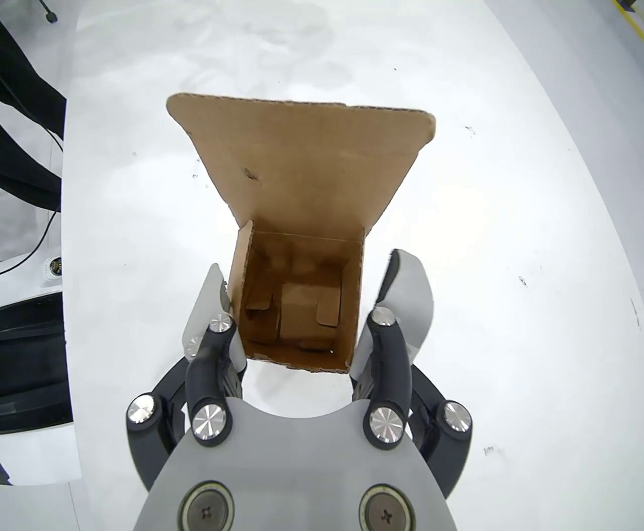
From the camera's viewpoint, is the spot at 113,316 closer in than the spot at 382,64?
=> yes
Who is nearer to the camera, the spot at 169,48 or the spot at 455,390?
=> spot at 455,390
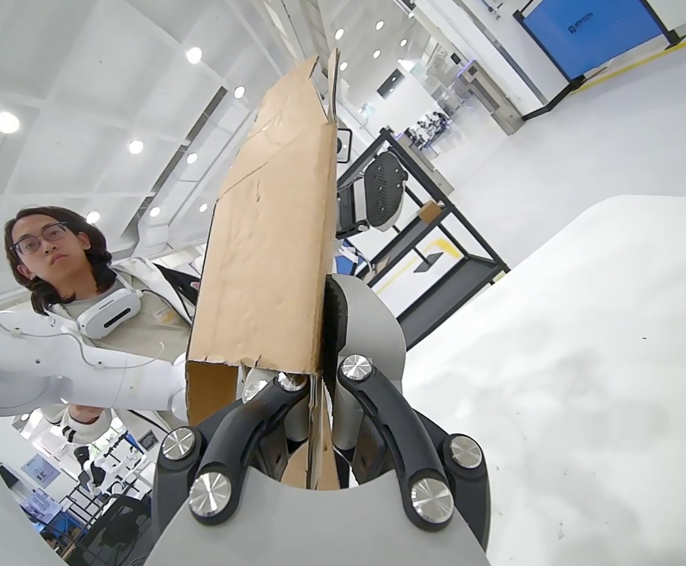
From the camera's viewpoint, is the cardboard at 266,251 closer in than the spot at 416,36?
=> yes
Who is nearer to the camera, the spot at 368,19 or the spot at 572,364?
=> spot at 572,364
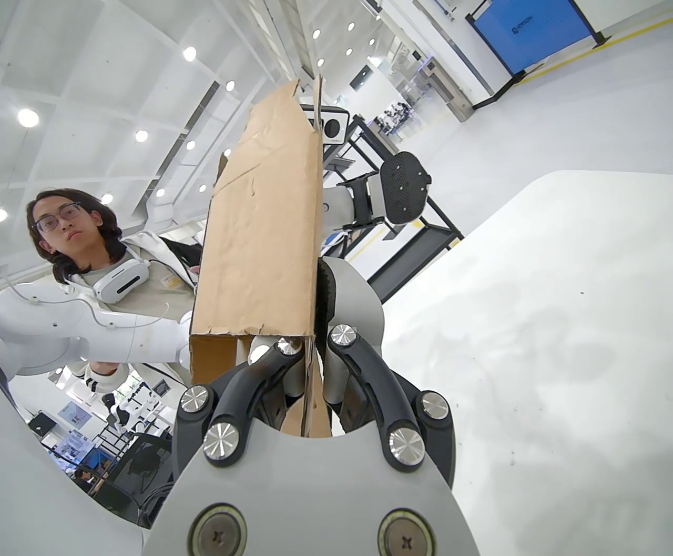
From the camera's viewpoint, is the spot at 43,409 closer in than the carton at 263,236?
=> no
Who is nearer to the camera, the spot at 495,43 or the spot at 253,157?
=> spot at 253,157
